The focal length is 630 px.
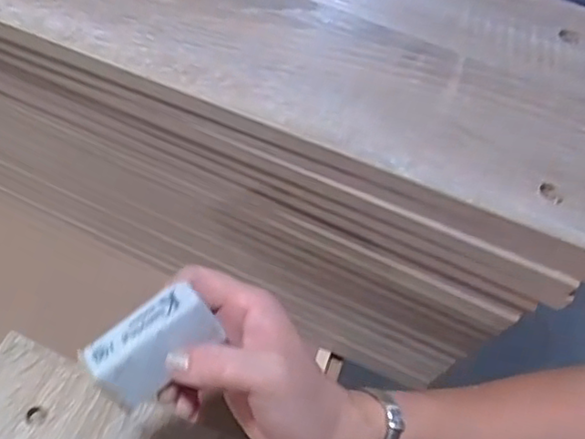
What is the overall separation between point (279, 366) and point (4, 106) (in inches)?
11.75

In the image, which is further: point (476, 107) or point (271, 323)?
point (476, 107)

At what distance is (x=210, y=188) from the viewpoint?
1.447 feet

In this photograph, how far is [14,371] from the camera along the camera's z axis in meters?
0.413

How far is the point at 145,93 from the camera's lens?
0.381 meters

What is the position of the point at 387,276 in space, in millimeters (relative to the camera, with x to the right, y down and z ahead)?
(61, 41, 447)

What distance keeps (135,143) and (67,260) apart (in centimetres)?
16.5

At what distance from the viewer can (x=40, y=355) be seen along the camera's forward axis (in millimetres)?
427

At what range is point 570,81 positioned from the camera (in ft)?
1.551

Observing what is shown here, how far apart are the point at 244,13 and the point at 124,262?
0.233 m

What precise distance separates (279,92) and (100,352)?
0.626 ft

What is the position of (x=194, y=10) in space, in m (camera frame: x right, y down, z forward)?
(-0.068, -0.137, 0.420)

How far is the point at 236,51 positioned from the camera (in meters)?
0.404

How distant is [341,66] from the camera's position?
0.425m

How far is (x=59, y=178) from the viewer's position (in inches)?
19.50

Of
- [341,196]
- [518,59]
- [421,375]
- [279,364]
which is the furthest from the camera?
[421,375]

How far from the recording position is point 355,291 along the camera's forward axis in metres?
0.472

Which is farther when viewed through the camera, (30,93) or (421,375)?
(421,375)

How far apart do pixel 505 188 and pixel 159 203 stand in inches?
9.34

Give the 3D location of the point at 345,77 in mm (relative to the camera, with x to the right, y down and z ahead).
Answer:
(29, -88, 416)

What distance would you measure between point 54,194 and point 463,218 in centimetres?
32.5

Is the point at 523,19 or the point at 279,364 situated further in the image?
the point at 523,19

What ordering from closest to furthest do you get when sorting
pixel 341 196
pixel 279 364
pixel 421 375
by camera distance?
pixel 279 364, pixel 341 196, pixel 421 375
